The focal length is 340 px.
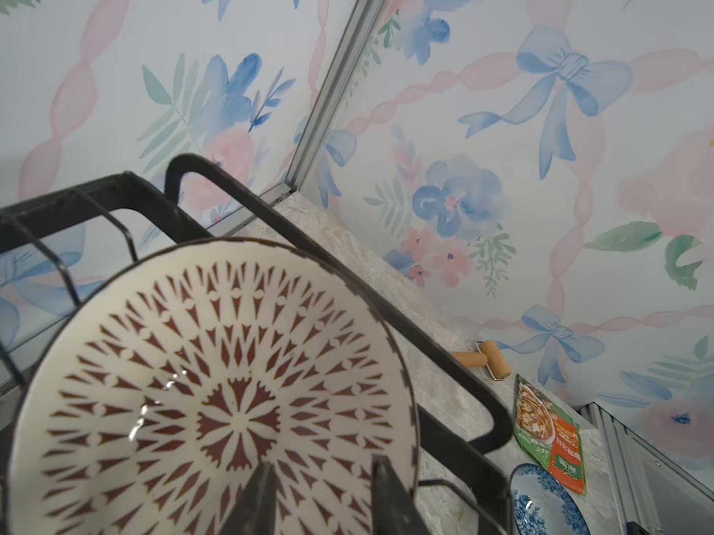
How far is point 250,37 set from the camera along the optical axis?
1.178 ft

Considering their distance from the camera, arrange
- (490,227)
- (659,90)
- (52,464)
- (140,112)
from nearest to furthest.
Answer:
(52,464), (140,112), (659,90), (490,227)

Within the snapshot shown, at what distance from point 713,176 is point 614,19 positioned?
0.234m

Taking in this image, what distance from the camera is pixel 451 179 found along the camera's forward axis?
625mm

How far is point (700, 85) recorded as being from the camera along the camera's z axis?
1.554 feet

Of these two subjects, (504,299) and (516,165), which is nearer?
(516,165)

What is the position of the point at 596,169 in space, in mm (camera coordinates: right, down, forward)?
(349, -134, 547)

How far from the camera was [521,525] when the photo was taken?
0.431 metres

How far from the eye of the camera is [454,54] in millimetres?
545

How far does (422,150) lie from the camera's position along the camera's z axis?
621mm

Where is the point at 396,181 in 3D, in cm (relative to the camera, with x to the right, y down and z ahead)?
(7.0, -15.0, 65.9)

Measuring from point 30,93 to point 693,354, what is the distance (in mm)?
898

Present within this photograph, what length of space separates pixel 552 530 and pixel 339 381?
46.0 cm

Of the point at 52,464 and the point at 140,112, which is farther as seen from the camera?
the point at 140,112

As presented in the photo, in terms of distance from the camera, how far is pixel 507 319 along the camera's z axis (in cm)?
70.8

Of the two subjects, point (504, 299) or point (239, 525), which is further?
point (504, 299)

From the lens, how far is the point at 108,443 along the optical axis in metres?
0.119

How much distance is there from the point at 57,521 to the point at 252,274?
102mm

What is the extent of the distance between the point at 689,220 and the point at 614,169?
0.394 ft

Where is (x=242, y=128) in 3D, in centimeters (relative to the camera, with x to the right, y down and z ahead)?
(-15.3, -17.0, 44.6)

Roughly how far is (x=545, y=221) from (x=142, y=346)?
0.625m

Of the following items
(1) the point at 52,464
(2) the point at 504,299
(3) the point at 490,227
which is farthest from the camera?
(2) the point at 504,299

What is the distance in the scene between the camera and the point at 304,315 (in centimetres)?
14.2
